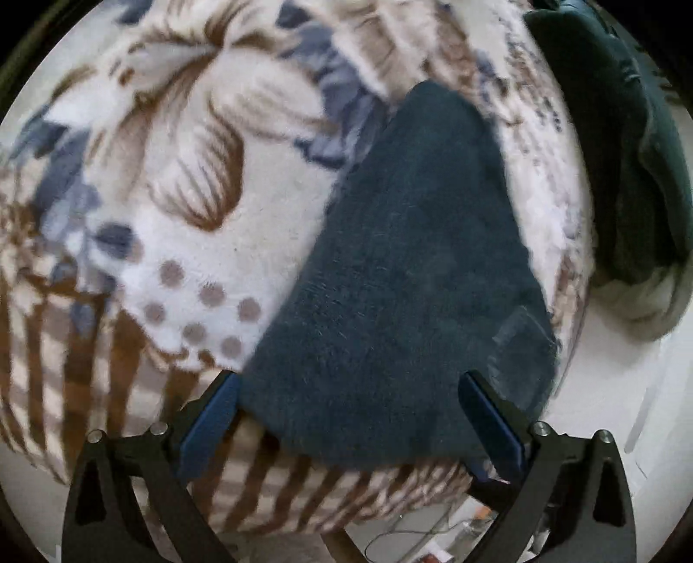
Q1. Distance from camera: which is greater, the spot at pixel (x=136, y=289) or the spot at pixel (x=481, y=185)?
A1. My answer is the spot at pixel (x=481, y=185).

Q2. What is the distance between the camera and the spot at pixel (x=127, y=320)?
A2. The depth is 0.088 metres.

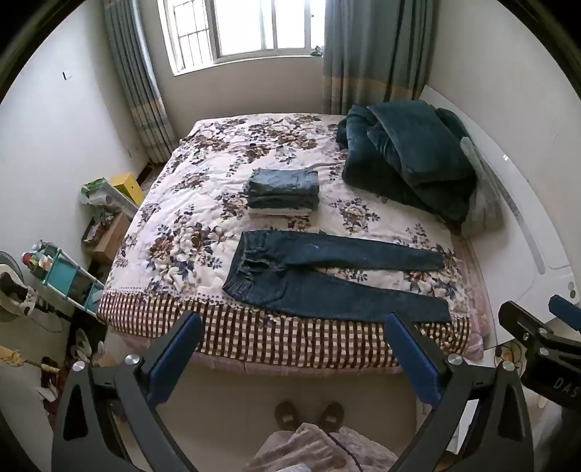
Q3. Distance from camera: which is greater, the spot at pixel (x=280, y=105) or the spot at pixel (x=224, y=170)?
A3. My answer is the spot at pixel (x=280, y=105).

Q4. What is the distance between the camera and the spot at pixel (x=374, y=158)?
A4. The depth is 1.008 metres.

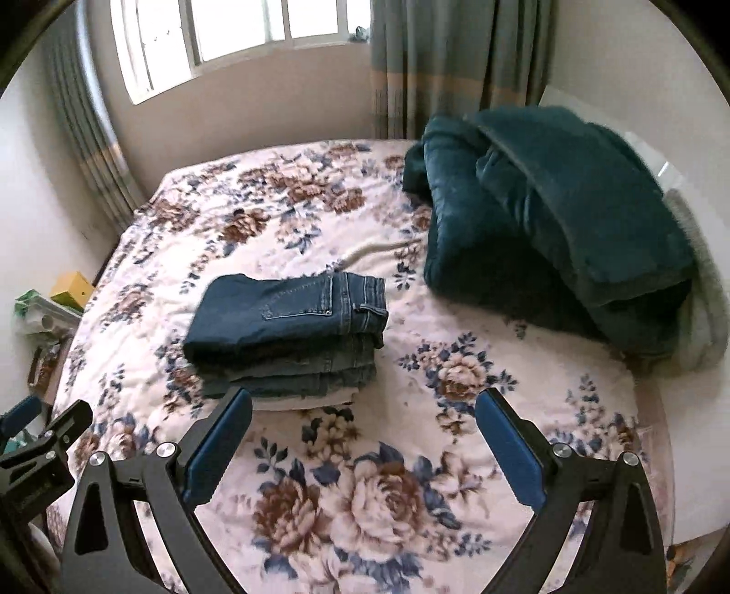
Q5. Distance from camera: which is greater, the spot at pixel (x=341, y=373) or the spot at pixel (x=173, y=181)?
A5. My answer is the spot at pixel (x=173, y=181).

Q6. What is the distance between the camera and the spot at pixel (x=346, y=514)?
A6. The depth is 0.369 metres.

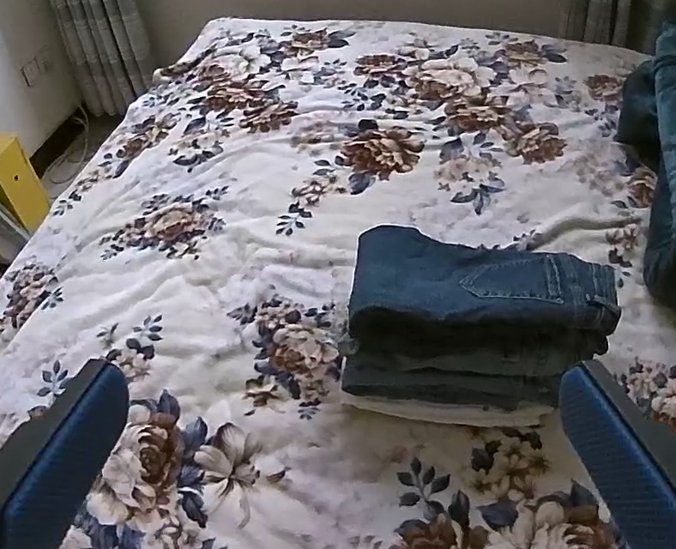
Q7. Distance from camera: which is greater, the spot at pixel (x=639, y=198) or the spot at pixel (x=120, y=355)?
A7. My answer is the spot at pixel (x=639, y=198).

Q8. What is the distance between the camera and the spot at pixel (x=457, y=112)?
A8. The depth is 1.117 metres.

